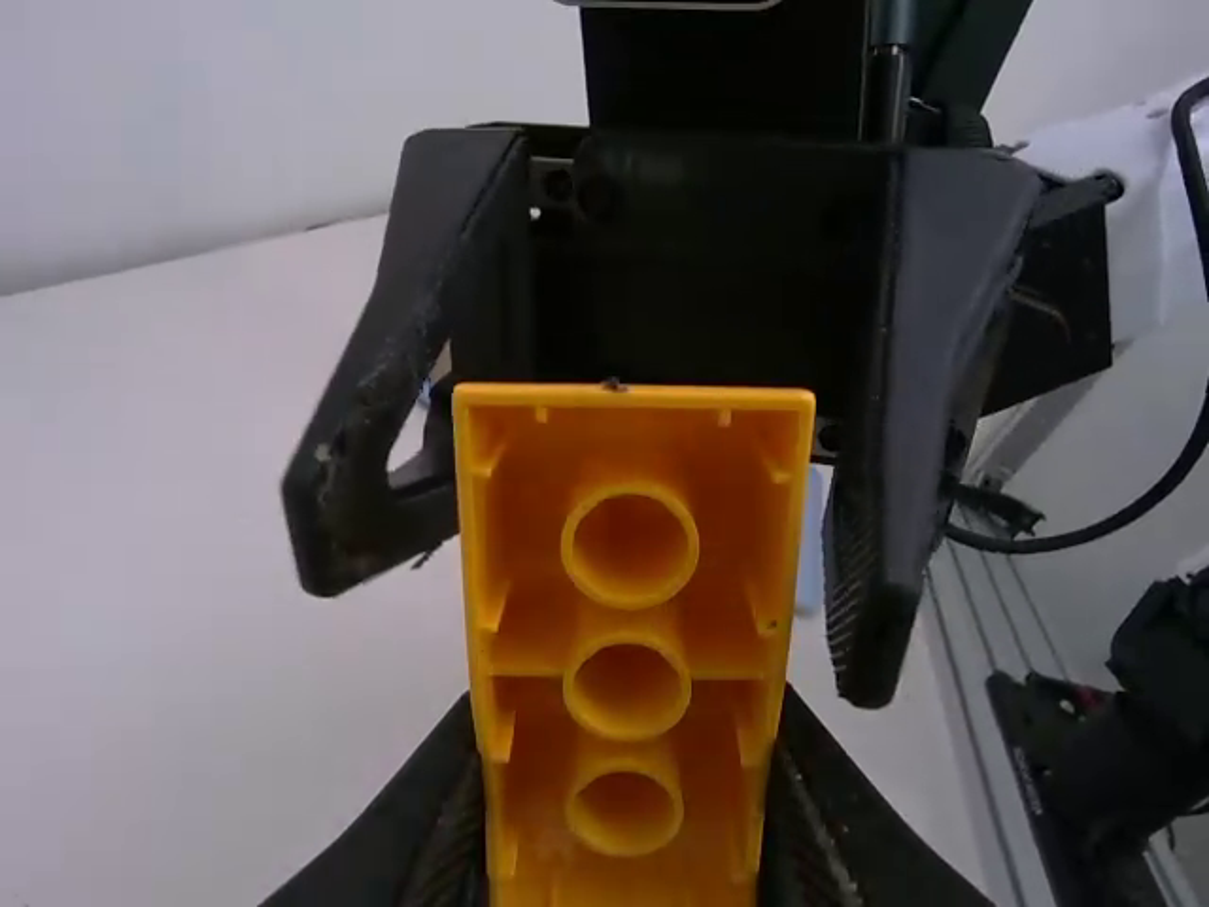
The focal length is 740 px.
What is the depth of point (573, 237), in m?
0.128
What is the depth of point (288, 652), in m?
0.332
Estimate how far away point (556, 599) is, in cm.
8.1
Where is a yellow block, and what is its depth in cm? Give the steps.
Location: (631, 463)
Edges: (467, 645), (788, 645)
Apparent span = 788 - 467 = 321 px
Physical span ≈ 3.3 cm
Depth = focal length × physical span / apparent span = 740 × 3.3 / 321 = 7.6 cm
